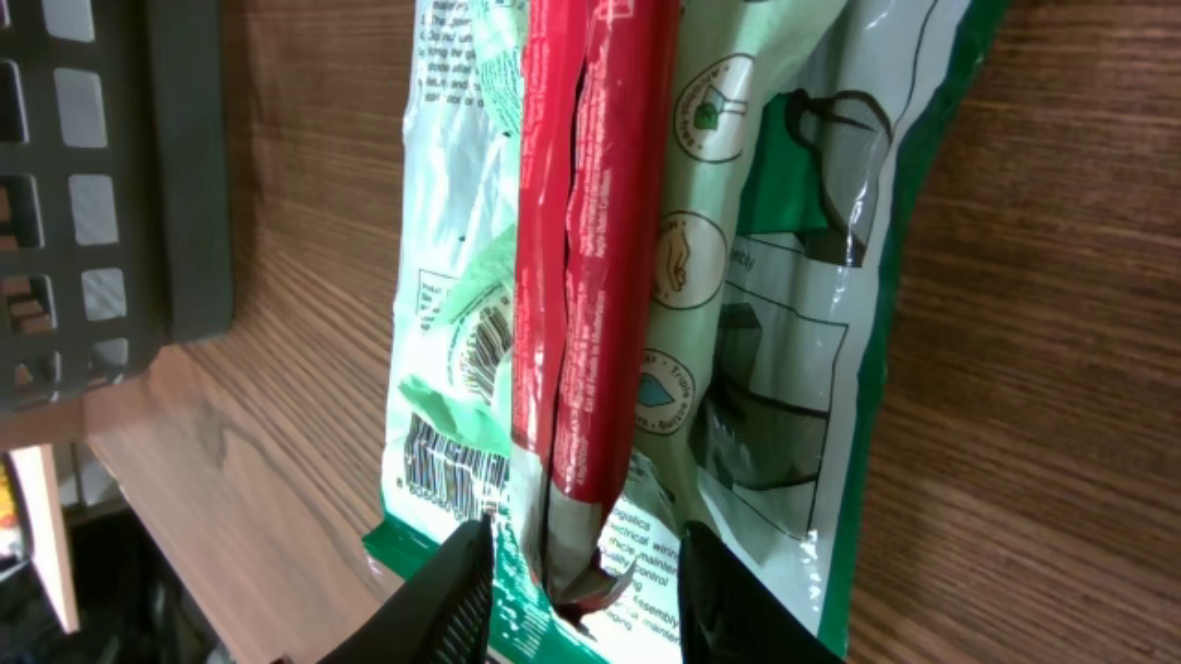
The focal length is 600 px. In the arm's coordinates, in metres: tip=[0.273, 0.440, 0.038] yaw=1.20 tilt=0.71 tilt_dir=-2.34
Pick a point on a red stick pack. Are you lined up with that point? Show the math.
Red stick pack: at (593, 277)
Where the gripper would land, going straight down: (583, 550)
Offset right in the picture ≈ 0.010 m
Offset up in the picture ≈ 0.044 m
Picture right, in the arm's axes = (cos(yaw), sin(yaw)) = (cos(1.20), sin(1.20)) = (0.362, 0.932)
Picture up, in the arm's axes = (-sin(yaw), cos(yaw)) = (-0.932, 0.362)
Move = offset right * picture right + offset up * picture up = 0.010 * (0.362, 0.932) + 0.044 * (-0.932, 0.362) = (-0.037, 0.025) m
Target = tip + move = (0.273, 0.440) + (-0.037, 0.025) = (0.236, 0.465) m
Distance to move = sqrt((-0.037)^2 + 0.025^2) = 0.045 m
Lined up (within 0.02 m)? 0.045 >= 0.02, so no
